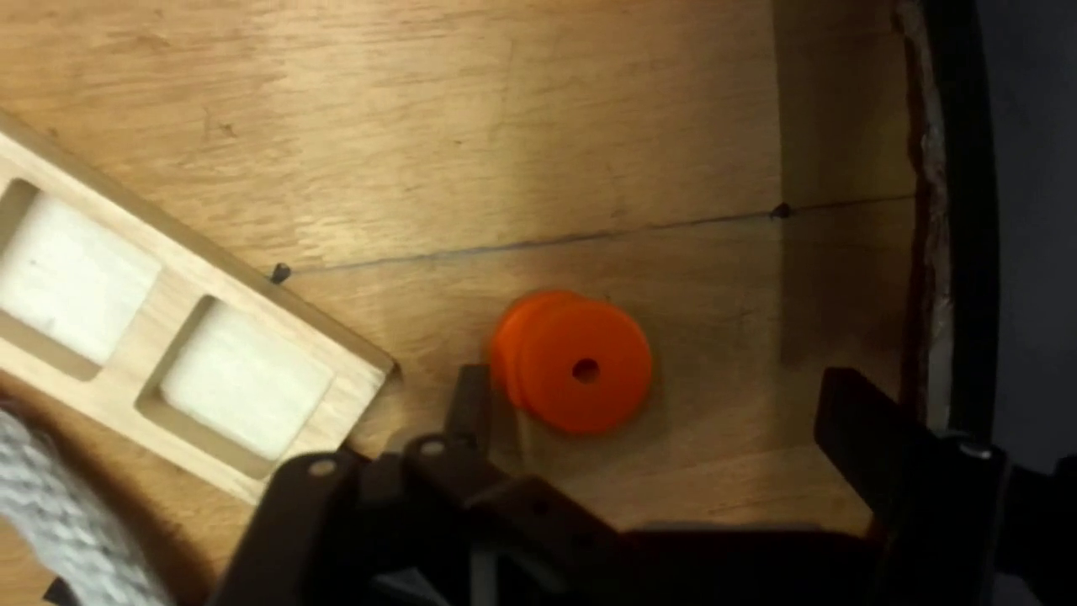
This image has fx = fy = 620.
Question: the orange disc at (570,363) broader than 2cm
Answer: Yes.

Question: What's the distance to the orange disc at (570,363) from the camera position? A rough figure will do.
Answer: About 16cm.

